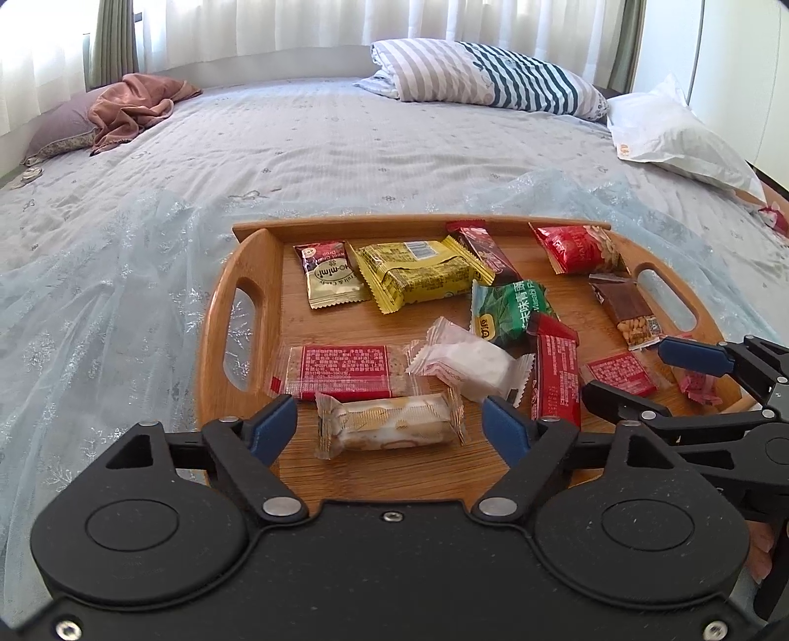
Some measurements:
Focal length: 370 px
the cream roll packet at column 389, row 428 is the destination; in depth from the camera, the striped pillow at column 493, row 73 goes closer
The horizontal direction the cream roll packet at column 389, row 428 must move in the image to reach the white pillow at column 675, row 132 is right.
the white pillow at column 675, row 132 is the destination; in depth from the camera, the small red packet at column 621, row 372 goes farther
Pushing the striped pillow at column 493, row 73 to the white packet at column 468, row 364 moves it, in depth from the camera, closer
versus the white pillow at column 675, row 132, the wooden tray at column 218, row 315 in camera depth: closer
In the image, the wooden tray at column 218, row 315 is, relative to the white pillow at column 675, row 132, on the left.
